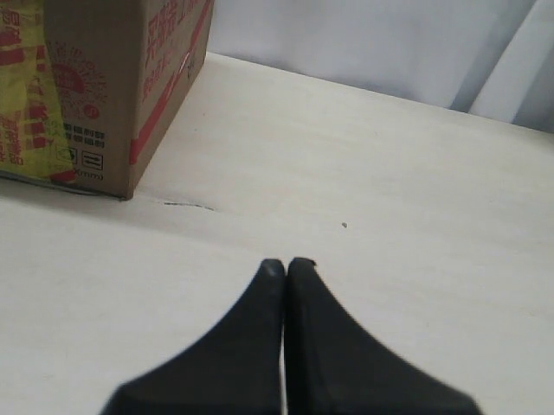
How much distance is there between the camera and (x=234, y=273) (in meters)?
0.333

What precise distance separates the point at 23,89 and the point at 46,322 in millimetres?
163

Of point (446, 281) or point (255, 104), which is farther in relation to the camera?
point (255, 104)

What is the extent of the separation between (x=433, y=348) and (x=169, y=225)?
0.228 m

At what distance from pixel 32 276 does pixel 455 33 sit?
24.00 inches

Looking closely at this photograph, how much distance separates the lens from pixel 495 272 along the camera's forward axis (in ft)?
1.323

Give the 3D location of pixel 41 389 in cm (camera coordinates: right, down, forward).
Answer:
(-13.1, 11.1, 24.0)

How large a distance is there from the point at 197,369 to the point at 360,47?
64.3 centimetres

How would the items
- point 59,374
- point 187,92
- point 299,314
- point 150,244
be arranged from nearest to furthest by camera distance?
point 299,314 < point 59,374 < point 150,244 < point 187,92

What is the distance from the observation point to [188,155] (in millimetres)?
438

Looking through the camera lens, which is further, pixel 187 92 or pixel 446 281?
pixel 187 92

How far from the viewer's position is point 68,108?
315 mm

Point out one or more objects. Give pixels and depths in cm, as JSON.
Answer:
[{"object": "taped box", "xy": [113, 86], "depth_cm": 30.3}]

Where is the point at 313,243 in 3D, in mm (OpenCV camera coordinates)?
(34, 47, 379)

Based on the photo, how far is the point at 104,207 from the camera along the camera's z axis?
1.172 ft

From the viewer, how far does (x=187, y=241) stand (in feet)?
1.141

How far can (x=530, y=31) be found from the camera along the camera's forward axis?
23.91 inches

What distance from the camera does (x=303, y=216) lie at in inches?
15.89
